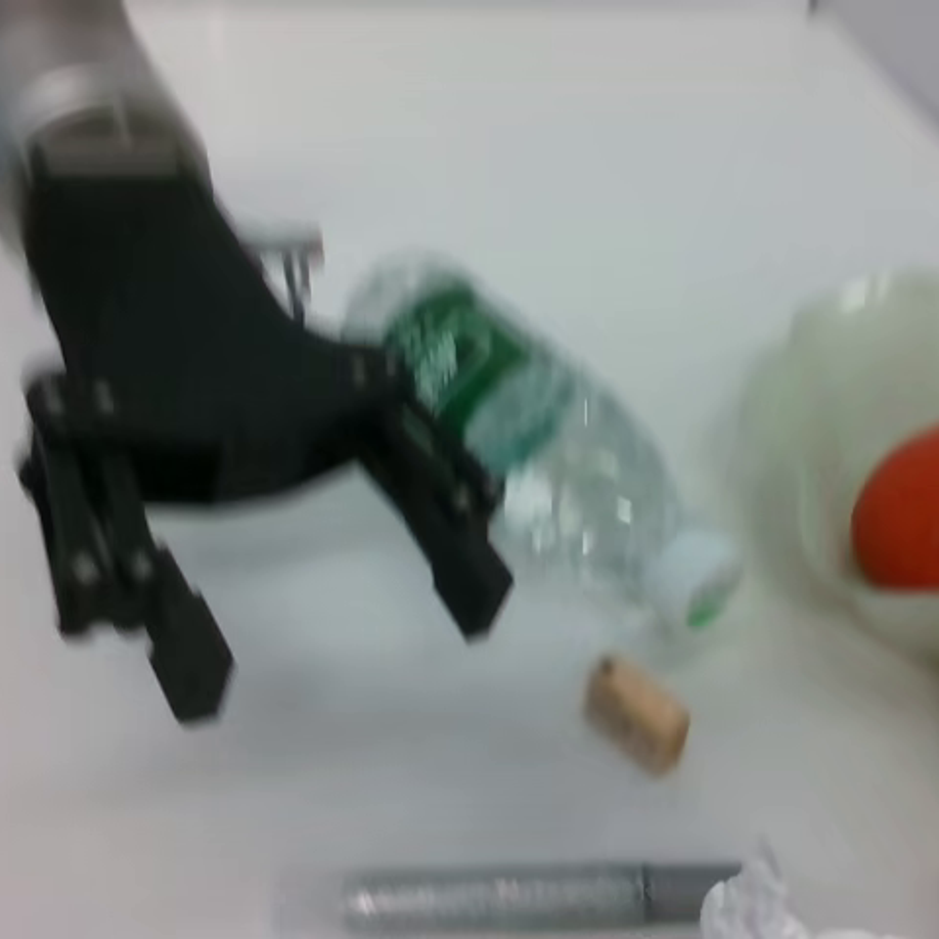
- Could you estimate how far the bottle at x=593, y=507 is from the camera? Give it in cm.
- Close to 38.6 cm.
- real length of the tiny tan block eraser? Give it in cm.
- Roughly 3.4 cm at its longest.
- please estimate depth for the tiny tan block eraser
Give it in cm.
- Looks like 35.1 cm.
